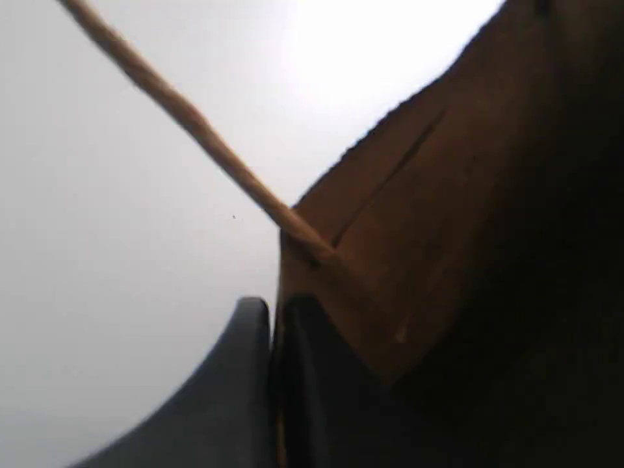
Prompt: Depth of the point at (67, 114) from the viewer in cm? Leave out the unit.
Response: 35.0

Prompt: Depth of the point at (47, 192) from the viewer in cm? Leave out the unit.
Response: 33.6

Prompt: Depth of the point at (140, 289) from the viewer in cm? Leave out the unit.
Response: 34.2

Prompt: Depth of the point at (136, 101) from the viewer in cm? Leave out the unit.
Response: 36.7

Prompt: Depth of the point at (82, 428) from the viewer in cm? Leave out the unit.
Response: 31.5

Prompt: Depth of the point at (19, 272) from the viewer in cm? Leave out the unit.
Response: 32.1

